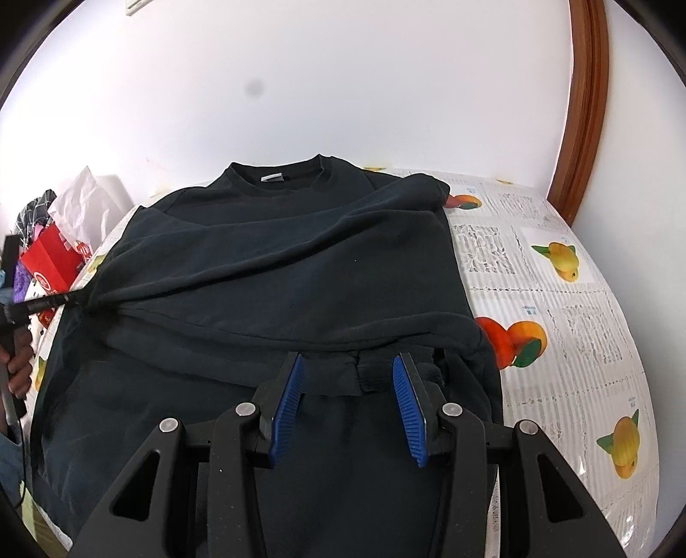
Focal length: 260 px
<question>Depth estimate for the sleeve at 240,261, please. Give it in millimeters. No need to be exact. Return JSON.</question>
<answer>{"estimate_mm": 260}</answer>
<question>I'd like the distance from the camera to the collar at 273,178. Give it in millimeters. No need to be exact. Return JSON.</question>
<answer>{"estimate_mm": 417}</answer>
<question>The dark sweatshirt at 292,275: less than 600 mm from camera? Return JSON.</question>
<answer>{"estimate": true}</answer>
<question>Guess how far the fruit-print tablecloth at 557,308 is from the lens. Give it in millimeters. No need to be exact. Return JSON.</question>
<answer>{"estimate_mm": 219}</answer>
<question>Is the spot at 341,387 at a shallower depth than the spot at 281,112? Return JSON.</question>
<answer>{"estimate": true}</answer>
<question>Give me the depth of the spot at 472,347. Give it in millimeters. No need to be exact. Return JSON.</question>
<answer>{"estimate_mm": 173}</answer>
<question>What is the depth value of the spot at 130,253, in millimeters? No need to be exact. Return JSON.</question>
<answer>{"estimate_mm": 265}</answer>
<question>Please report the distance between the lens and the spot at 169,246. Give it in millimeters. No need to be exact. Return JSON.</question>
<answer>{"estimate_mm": 277}</answer>
